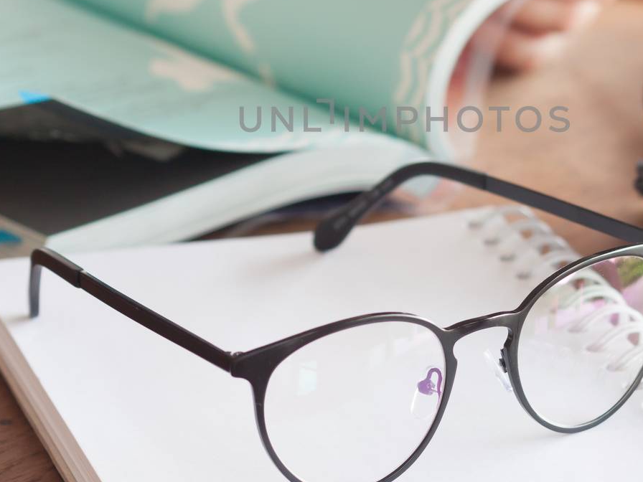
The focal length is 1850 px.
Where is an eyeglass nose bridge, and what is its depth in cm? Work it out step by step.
Pixel: (483, 325)
Edges: (447, 331), (516, 316)
Span in pixels = √((516 − 447)² + (331 − 316)²) = 71 px
Real span ≈ 1.9 cm
Depth = focal length × real span ÷ span in pixels = 1850 × 1.9 ÷ 71 = 49.5 cm
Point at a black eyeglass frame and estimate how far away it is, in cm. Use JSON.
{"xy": [446, 335], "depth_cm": 49.6}
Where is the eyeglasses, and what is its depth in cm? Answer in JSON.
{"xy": [410, 358], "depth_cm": 50.2}
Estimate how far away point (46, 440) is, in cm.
51.0
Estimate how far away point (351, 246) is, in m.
0.59
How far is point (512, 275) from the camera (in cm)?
57.4
